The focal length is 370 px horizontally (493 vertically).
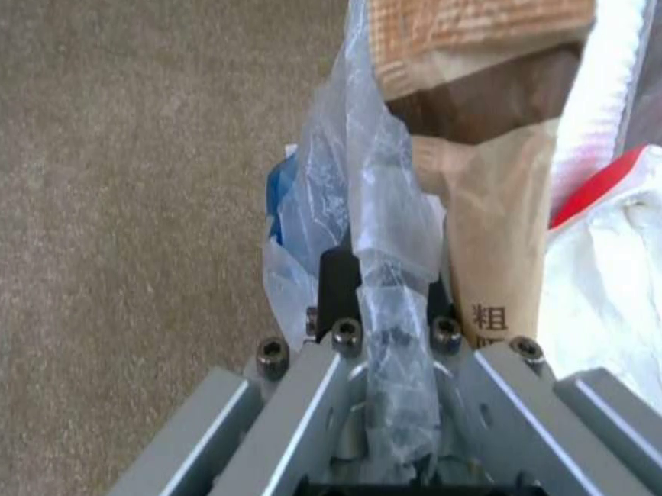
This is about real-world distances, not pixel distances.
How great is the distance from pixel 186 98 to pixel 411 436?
0.418 metres

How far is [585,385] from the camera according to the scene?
0.077 metres

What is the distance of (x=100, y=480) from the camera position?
1.028 feet

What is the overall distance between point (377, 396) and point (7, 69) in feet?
1.583

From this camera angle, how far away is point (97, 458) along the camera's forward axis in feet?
1.039

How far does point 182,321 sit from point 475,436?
32.7cm

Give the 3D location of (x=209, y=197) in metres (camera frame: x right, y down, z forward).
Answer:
(-0.131, -0.041, 0.406)

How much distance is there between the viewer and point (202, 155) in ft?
1.369

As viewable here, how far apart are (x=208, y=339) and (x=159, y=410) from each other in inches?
2.44

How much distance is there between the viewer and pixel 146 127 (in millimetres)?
408

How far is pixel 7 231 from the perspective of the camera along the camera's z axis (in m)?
0.346

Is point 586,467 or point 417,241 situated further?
point 417,241

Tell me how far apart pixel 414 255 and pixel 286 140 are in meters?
0.361

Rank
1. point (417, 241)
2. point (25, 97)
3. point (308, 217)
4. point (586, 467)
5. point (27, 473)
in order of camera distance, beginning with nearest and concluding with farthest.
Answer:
point (586, 467) < point (417, 241) < point (308, 217) < point (27, 473) < point (25, 97)

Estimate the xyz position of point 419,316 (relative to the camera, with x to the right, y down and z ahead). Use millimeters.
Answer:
(25, 15, 106)

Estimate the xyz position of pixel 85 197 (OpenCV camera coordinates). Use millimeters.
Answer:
(-244, -38, 372)

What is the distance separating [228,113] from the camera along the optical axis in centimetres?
44.0

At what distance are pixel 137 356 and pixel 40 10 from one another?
1.043 ft

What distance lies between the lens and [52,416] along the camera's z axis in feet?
1.039

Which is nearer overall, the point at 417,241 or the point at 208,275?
the point at 417,241

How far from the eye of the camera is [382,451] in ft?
0.315

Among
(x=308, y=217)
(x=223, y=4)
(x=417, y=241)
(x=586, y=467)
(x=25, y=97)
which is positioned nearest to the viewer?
(x=586, y=467)

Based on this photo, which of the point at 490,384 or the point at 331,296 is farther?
the point at 331,296
